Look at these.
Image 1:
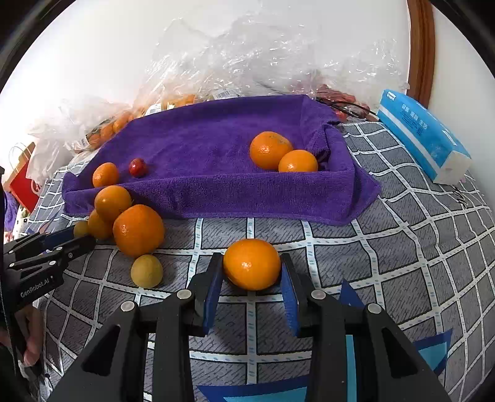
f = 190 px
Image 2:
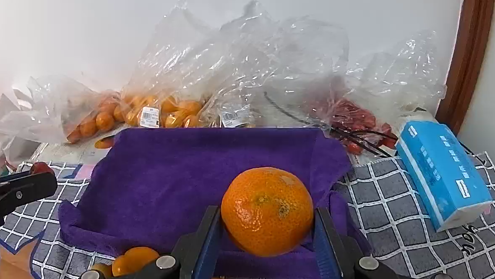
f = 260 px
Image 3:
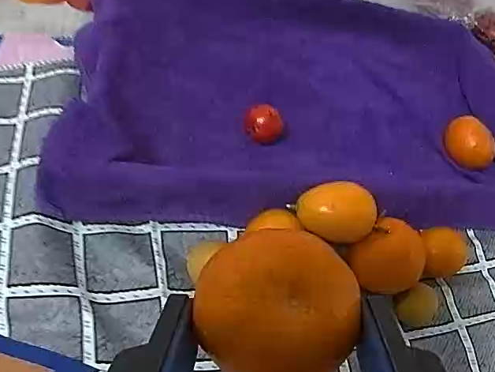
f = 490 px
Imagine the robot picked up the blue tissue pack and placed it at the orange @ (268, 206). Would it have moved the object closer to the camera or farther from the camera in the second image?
closer
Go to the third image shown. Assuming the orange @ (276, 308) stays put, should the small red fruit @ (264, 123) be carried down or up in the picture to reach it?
down
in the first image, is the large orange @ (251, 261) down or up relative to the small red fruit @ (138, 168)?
down
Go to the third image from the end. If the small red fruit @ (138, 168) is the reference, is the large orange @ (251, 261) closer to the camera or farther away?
closer
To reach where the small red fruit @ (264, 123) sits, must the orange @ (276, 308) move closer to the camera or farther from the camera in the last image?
farther
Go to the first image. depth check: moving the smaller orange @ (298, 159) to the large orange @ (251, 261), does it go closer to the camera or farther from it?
closer
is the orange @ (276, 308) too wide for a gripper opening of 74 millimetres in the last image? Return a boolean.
false
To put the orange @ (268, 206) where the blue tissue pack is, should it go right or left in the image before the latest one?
right
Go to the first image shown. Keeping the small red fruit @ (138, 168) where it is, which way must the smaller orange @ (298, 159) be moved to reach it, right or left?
left
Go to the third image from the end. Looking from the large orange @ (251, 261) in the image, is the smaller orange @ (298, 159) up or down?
up
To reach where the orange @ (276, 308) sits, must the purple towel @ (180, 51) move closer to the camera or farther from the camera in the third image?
closer
